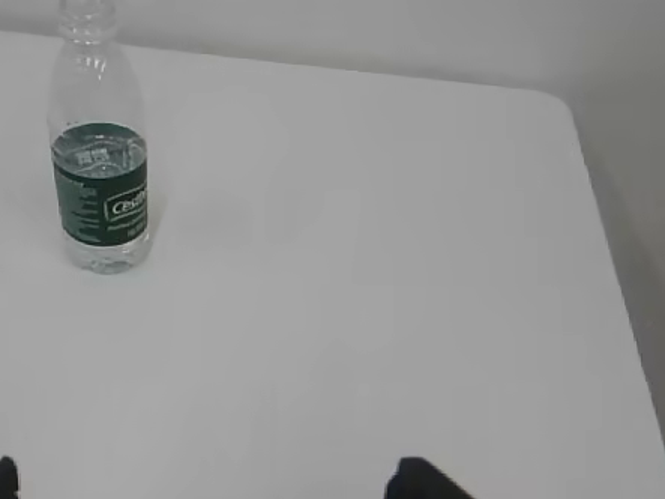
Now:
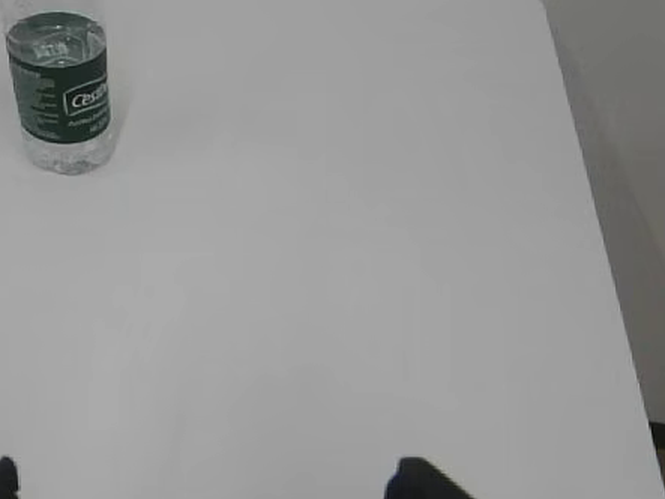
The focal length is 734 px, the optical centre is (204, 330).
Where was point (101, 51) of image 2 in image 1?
[142, 162]
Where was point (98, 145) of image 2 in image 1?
[135, 246]
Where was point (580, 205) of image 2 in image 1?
[611, 307]
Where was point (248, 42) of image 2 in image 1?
[279, 144]
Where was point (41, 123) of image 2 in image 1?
[82, 228]
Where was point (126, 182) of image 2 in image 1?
[162, 281]
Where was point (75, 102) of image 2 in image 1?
[116, 209]
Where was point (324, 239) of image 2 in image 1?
[357, 340]
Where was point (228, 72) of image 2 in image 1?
[260, 173]
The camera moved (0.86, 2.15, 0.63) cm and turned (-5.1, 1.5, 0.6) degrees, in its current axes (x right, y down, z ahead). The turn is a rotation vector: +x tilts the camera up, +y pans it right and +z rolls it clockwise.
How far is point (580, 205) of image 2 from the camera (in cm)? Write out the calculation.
Match in image 1: (611, 307)
Lens distortion: small
Corrected for the turn = (611, 307) rotated by (5.1, -1.5, -0.6) degrees = (588, 238)
Disparity in y = 238 − 205 = 33 px
Pixels from centre = 238 − 330 = -92 px
Depth = (focal length × move down − pixels from centre × move ahead) / disparity = (734 × 2.15 − (-92) × 0.63) / 33 = (1578.1 − (-57.96)) / 33 = 1636.06 / 33 = 49.6 cm
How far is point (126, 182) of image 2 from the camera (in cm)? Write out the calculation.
Match in image 1: (162, 281)
Lens distortion: small
Corrected for the turn = (162, 281) rotated by (5.1, -1.5, -0.6) degrees = (141, 215)
Disparity in y = 215 − 182 = 33 px
Pixels from centre = 215 − 330 = -115 px
Depth = (focal length × move down − pixels from centre × move ahead) / disparity = (734 × 2.15 − (-115) × 0.63) / 33 = (1578.1 − (-72.45)) / 33 = 1650.55 / 33 = 50.0 cm
